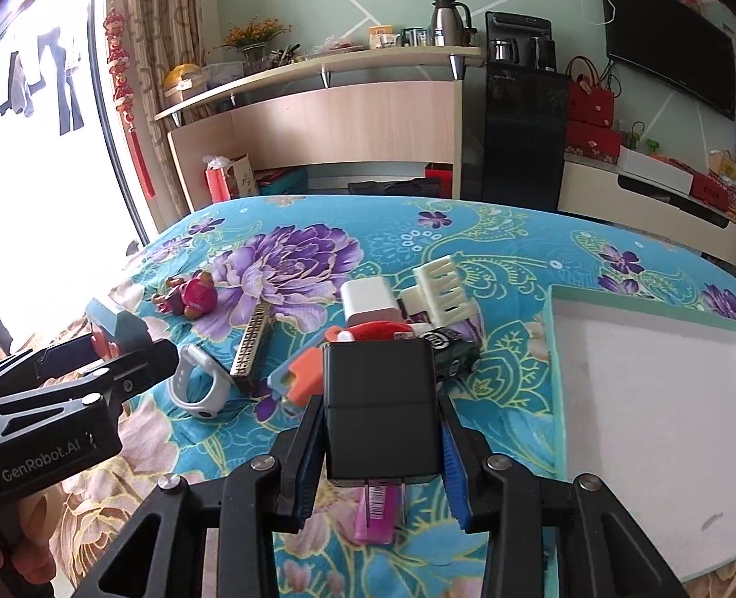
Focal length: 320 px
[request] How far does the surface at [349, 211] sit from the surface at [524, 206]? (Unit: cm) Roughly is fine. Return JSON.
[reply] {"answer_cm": 104}
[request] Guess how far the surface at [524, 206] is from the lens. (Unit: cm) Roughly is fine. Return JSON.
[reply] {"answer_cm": 117}
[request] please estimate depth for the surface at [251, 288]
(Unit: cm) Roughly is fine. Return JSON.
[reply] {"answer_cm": 32}
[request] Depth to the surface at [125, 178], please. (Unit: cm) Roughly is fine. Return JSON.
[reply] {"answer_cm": 115}
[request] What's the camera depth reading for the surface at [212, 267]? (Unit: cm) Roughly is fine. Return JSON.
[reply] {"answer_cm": 36}
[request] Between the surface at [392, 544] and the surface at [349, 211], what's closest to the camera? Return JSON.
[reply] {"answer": "surface at [392, 544]"}
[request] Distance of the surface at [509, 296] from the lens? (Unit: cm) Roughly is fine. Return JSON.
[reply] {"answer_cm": 27}
